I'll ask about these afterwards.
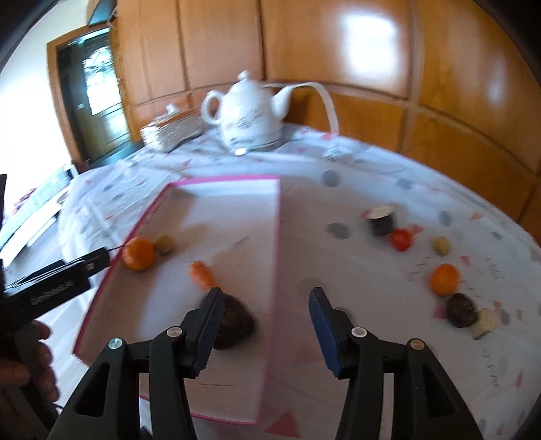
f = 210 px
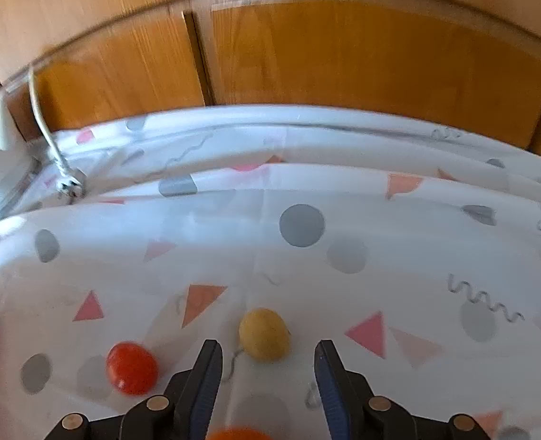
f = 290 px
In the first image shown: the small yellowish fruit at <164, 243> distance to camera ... 0.23 meters
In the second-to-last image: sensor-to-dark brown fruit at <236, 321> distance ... 0.15 meters
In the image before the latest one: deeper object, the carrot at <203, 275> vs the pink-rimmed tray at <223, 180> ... the pink-rimmed tray
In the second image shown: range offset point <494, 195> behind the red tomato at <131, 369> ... 0.06 meters
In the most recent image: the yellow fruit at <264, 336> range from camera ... 0.14 meters
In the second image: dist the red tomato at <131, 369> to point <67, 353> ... 0.07 meters
